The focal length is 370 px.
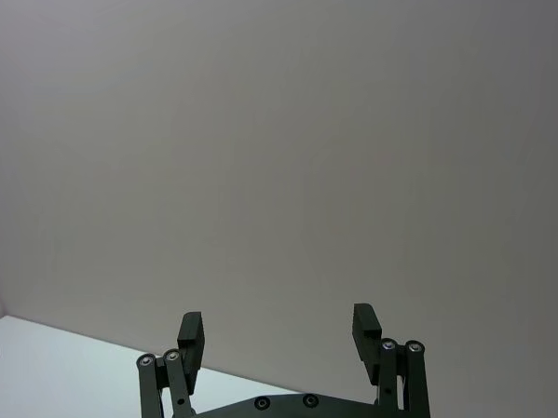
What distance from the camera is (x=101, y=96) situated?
444mm

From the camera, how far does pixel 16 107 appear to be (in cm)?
53.9

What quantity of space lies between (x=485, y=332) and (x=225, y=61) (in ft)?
1.143

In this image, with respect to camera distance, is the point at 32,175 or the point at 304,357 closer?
the point at 304,357

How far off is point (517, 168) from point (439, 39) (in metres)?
0.112

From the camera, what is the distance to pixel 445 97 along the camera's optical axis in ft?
0.915

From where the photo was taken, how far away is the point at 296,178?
0.362m

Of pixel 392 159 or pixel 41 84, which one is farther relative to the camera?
pixel 41 84

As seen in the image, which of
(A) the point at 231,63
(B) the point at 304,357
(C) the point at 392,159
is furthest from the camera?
(B) the point at 304,357

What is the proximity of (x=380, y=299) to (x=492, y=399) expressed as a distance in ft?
0.466

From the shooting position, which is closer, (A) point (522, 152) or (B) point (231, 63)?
(A) point (522, 152)

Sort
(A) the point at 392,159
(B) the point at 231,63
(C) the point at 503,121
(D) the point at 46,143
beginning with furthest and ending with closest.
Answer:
1. (D) the point at 46,143
2. (B) the point at 231,63
3. (A) the point at 392,159
4. (C) the point at 503,121

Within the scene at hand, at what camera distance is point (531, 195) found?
0.278 metres

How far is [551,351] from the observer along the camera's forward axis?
316 millimetres

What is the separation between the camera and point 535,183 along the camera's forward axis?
0.274 metres

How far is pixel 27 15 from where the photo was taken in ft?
1.503

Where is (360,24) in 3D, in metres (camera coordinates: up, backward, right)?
(0.143, -0.285, 0.063)

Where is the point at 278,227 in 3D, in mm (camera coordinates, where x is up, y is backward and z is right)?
(-20, -394, -1)

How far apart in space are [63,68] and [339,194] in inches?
15.23

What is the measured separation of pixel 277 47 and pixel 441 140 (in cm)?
15.9

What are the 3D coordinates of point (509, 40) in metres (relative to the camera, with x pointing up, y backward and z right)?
(0.113, -0.249, 0.155)

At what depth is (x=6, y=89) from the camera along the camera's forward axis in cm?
53.5

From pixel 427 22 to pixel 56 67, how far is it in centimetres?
44.5
